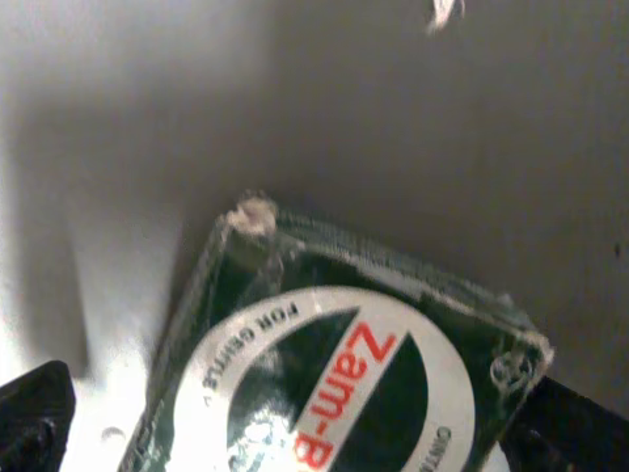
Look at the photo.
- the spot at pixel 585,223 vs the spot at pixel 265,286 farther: the spot at pixel 585,223
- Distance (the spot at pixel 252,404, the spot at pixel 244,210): 0.036m
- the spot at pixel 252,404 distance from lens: 0.079m
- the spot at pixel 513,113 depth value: 0.091m
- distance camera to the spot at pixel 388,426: 0.081m
